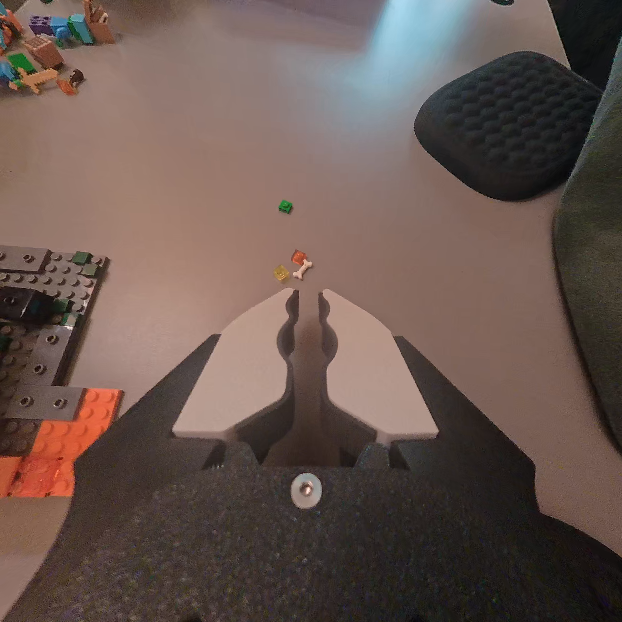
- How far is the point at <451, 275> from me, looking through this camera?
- Approximately 18.3cm.
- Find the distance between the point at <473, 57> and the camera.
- Roughly 28.0cm.
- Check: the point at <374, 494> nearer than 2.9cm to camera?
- no
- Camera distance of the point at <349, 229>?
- About 19.1cm.
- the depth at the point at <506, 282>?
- I'd say 18.4cm.
